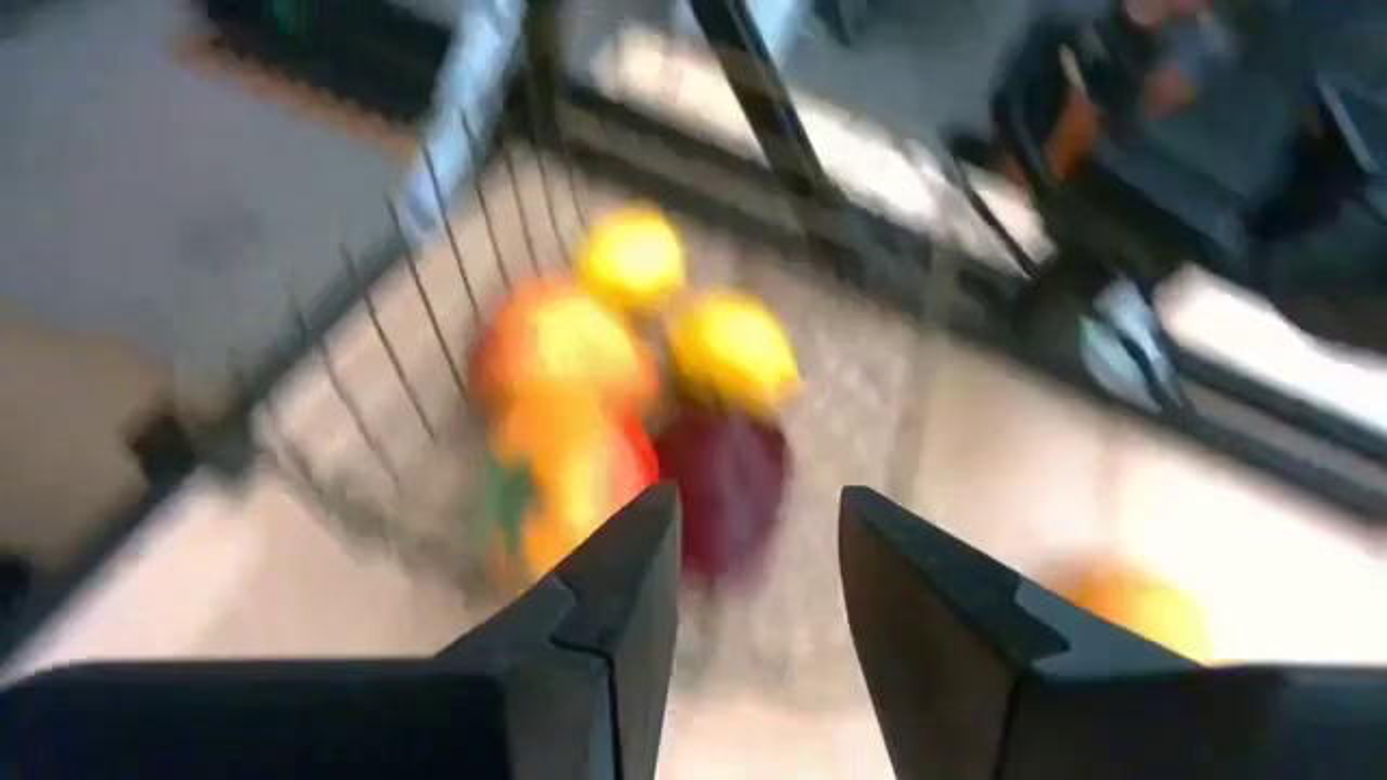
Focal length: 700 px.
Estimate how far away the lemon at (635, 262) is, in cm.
37.4
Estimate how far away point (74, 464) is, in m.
0.297
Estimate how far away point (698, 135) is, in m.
0.475
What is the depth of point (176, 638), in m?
0.267
